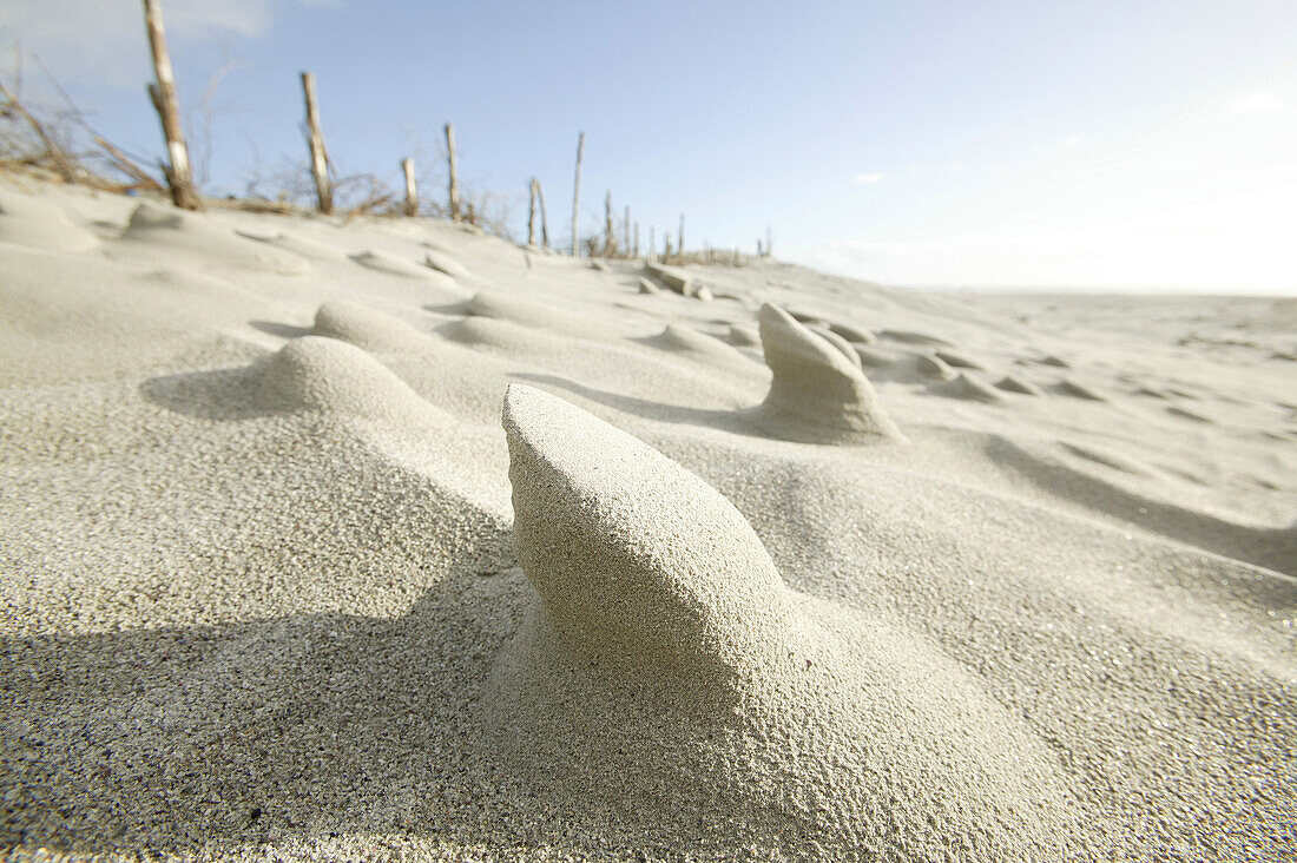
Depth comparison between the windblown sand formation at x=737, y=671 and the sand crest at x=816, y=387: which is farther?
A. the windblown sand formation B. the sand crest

B

